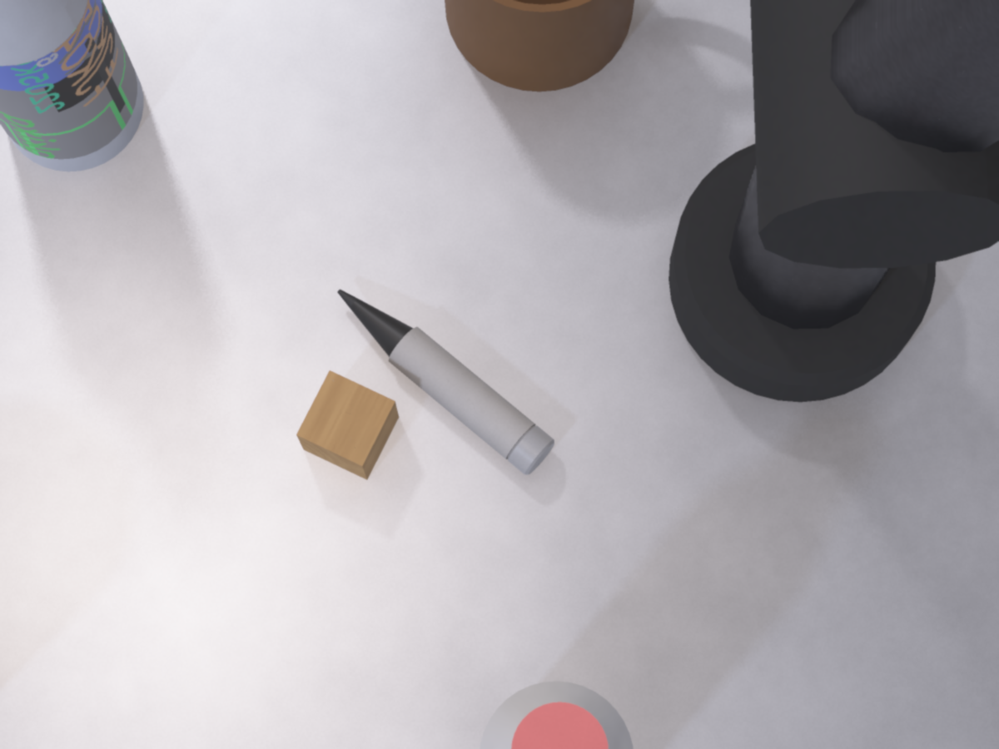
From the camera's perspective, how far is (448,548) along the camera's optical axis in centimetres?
78.8

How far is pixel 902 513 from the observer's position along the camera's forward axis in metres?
0.791

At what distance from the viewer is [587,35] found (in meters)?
0.789

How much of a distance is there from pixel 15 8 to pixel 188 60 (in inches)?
5.99

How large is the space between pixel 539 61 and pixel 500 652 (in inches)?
9.18

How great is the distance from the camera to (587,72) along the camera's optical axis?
32.58 inches

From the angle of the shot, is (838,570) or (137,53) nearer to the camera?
(838,570)

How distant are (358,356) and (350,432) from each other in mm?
47

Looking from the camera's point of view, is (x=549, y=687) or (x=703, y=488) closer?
(x=549, y=687)

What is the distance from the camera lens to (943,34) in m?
0.539

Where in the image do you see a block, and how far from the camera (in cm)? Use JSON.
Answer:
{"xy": [348, 424], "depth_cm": 77.2}

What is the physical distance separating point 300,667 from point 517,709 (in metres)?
0.145

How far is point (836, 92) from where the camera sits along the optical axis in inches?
23.28

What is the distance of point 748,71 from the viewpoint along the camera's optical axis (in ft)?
2.742

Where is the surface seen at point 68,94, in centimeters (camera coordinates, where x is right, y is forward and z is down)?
(-16.1, 75.6, -10.5)

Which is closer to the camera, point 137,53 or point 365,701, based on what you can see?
point 365,701

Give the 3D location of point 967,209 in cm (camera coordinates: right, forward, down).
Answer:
(13.8, 59.5, -4.9)

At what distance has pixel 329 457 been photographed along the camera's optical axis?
0.785 meters
